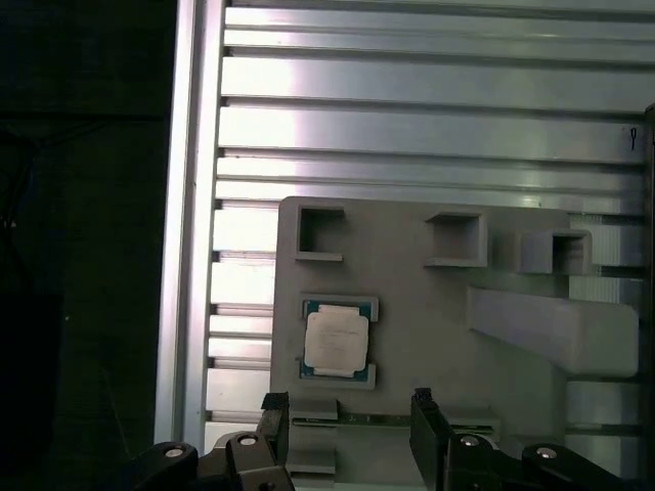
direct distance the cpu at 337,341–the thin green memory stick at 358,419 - 0.058 m
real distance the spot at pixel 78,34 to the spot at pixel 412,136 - 1.271 m
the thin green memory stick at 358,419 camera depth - 0.284 m
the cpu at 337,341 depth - 0.283 m
